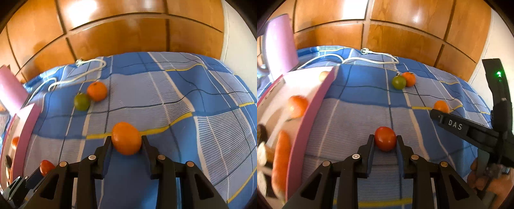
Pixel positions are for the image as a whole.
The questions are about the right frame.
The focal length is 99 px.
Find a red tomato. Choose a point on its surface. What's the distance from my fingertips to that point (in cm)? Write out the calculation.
Where the fingertips would meet: pixel (384, 137), depth ≈ 13.1 cm
Red tomato: pixel (385, 138), depth ≈ 11.0 cm
Ahead = object depth - fingertip depth = 11.0 - 13.1 = -2.1 cm
Right of the fingertips ≈ 0.2 cm
Down from the fingertips ≈ -0.4 cm
Total distance = √(ahead² + right² + down²) = √((-2.1)² + 0.2² + (-0.4)²) = 2.1 cm
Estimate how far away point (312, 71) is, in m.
0.178
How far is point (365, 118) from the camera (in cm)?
15.1
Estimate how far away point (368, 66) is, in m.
0.261
